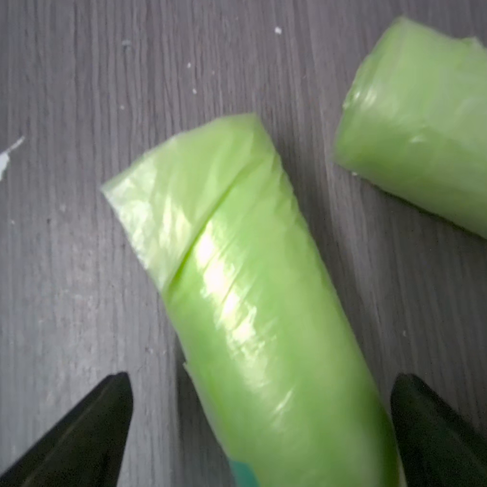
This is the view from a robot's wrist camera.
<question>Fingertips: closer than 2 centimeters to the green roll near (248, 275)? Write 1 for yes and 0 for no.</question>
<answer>0</answer>
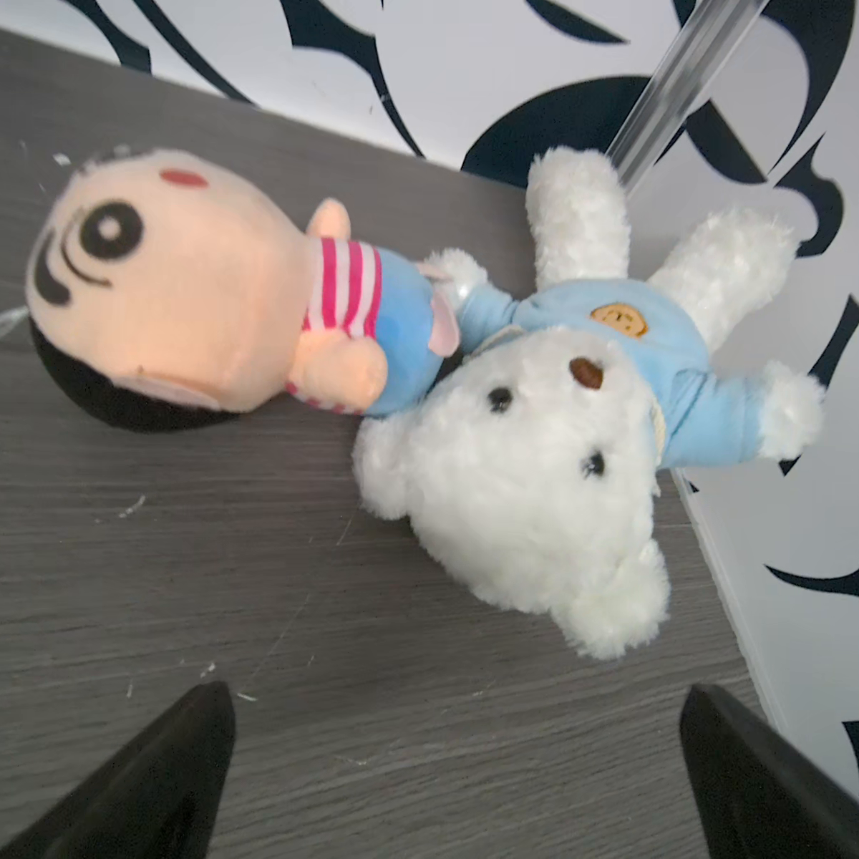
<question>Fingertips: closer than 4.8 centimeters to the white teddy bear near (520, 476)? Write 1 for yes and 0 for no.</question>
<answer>0</answer>
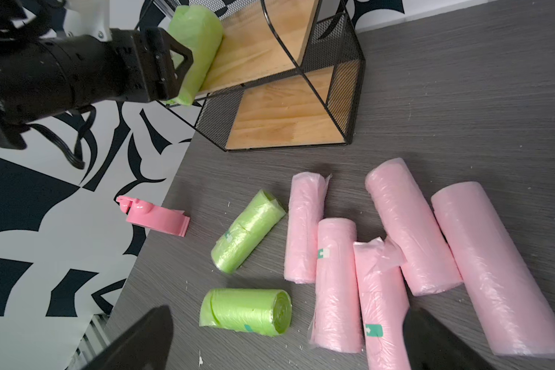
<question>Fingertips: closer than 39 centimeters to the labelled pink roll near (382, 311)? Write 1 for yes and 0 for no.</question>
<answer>1</answer>
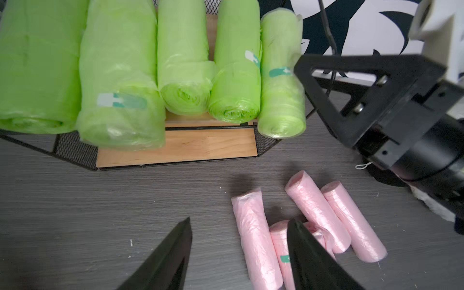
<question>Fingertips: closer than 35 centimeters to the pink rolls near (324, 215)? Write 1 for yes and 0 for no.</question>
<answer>1</answer>
